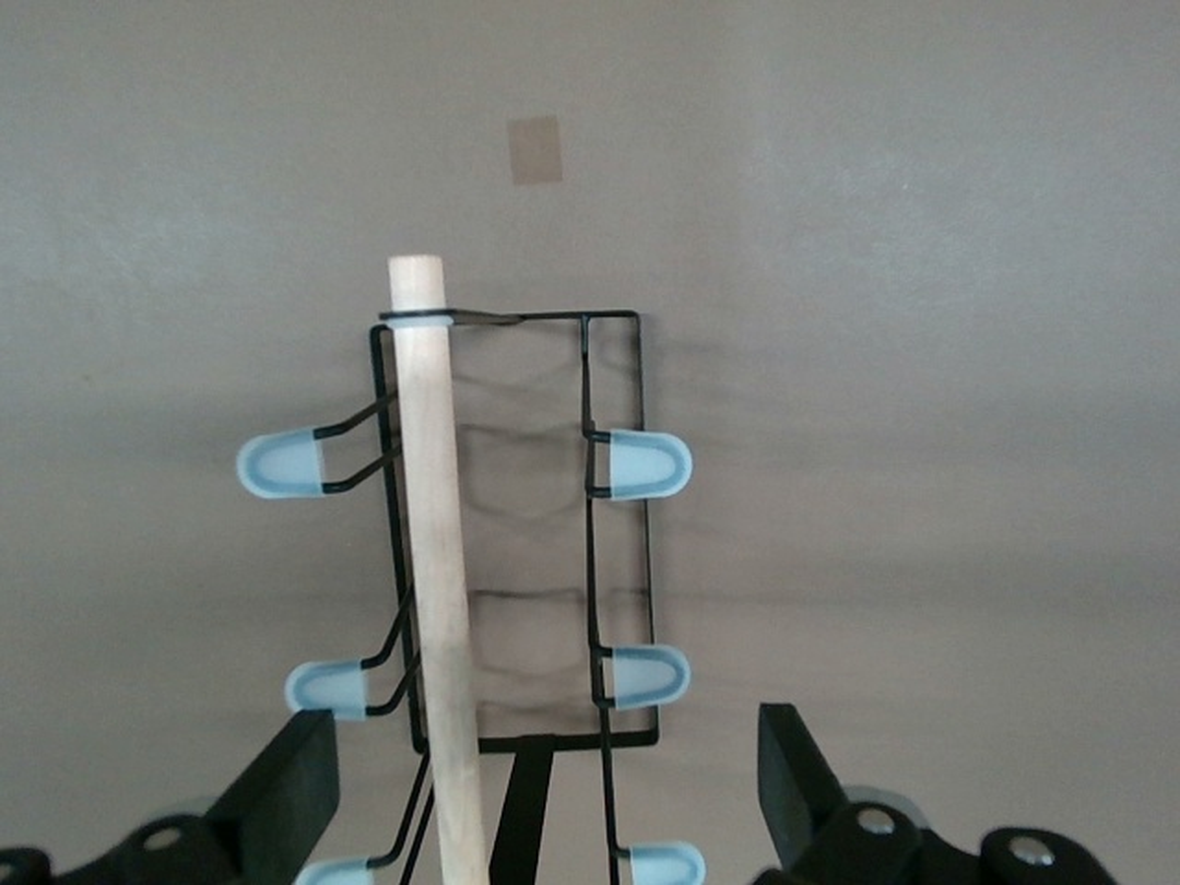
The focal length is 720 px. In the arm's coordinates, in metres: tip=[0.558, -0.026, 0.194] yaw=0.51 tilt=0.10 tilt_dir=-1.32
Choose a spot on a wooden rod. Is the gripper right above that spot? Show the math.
Wooden rod: at (436, 572)
Where the gripper would land: (585, 498)
Offset right in the picture ≈ -0.033 m
Offset up in the picture ≈ 0.025 m, after correcting for the viewing angle (in raw pixels, the point is below the landing spot)
Picture right, in the arm's axes = (cos(yaw), sin(yaw)) = (cos(0.51), sin(0.51)) = (0.873, 0.488)
Picture up, in the arm's axes = (-sin(yaw), cos(yaw)) = (-0.488, 0.873)
Move = offset right · picture right + offset up · picture up = -0.033 · (0.873, 0.488) + 0.025 · (-0.488, 0.873) = (-0.041, 0.006) m
Target = tip + move = (0.558, -0.026) + (-0.041, 0.006) = (0.517, -0.020) m
Distance to move = √((-0.041)² + 0.006²) = 0.041 m
Lined up (within 0.02 m)? 0.041 ≥ 0.02, so no
